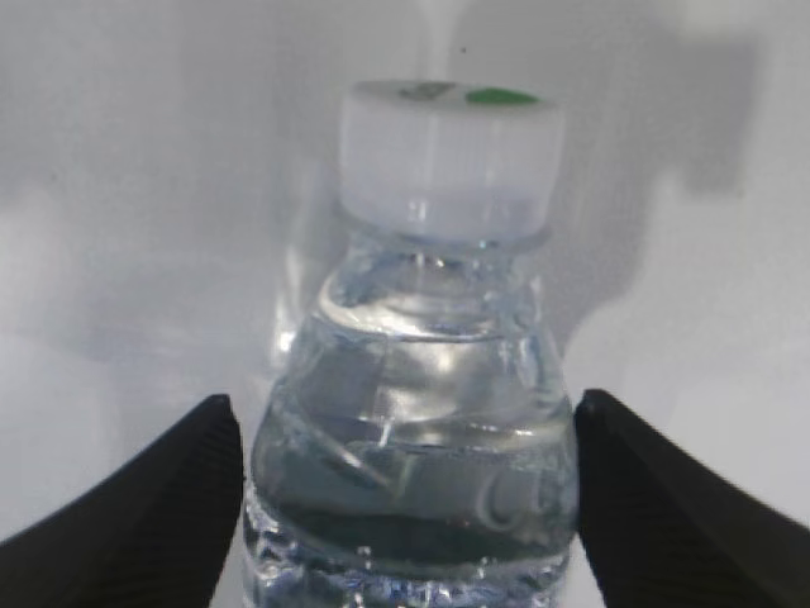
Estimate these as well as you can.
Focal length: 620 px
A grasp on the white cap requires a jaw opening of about 1.1 inches.
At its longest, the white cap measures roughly 1.6 inches.
